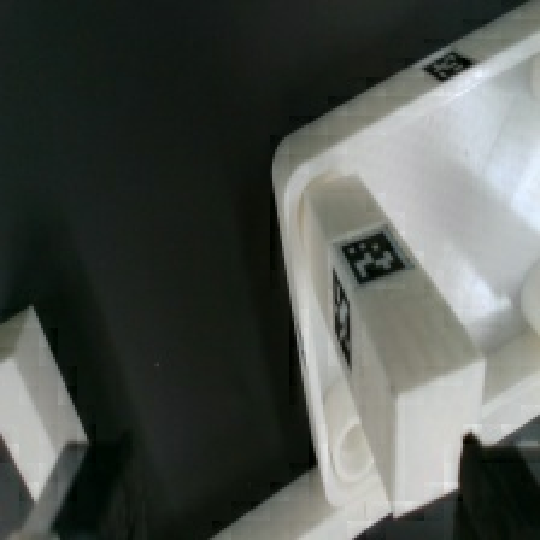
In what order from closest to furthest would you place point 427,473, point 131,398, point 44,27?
point 427,473
point 44,27
point 131,398

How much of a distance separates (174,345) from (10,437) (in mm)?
91

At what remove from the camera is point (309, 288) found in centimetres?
22.5

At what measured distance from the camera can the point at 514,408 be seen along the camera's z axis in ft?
0.936

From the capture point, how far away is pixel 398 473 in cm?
13.5

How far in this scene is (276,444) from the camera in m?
0.286

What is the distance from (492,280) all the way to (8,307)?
12.96 inches

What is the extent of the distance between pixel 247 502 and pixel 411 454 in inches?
7.27

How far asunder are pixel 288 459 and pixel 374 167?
139 millimetres

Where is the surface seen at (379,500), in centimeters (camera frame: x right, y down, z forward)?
(7.8, 9.7, 28.2)

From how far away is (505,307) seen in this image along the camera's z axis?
0.979 feet

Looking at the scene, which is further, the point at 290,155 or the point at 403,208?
the point at 403,208

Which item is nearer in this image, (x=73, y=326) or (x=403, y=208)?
(x=73, y=326)

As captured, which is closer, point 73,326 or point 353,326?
point 353,326

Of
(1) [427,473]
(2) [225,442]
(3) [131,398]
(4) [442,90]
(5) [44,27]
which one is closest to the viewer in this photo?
(1) [427,473]

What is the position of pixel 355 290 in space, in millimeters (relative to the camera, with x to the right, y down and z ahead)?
(34, 6, 158)

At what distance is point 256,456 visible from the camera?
11.20 inches

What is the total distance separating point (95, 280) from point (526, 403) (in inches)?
12.08

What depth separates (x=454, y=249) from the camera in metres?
0.279

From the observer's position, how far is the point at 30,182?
0.205 m

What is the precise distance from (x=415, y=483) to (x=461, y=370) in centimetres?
2.8

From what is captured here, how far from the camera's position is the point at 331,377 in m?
0.261

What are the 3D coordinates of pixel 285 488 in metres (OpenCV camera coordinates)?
(0.009, 0.098, 0.297)
